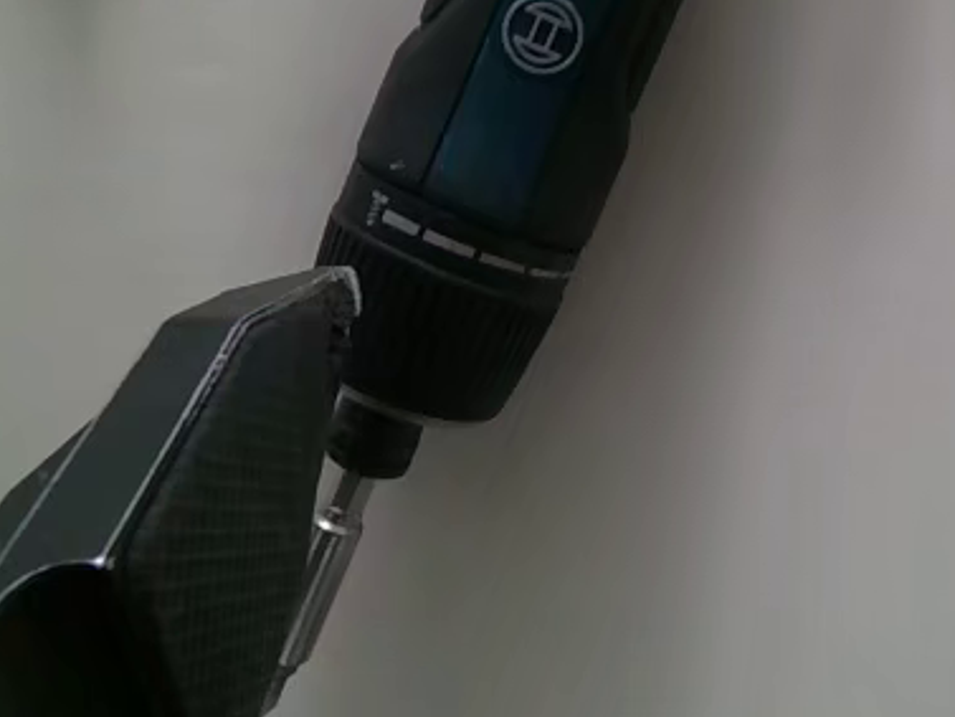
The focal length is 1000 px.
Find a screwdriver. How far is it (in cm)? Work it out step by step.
Position in the image: (500, 125)
Edges: (379, 94), (607, 193)
Span in pixels = √((607 − 379)² + (193 − 94)²) = 249 px
True span ≈ 3.8 cm
Depth = focal length × true span ÷ span in pixels = 1000 × 3.8 ÷ 249 = 15.3 cm
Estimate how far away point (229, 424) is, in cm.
7.2
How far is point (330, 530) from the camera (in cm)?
16.3
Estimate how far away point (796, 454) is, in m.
0.181
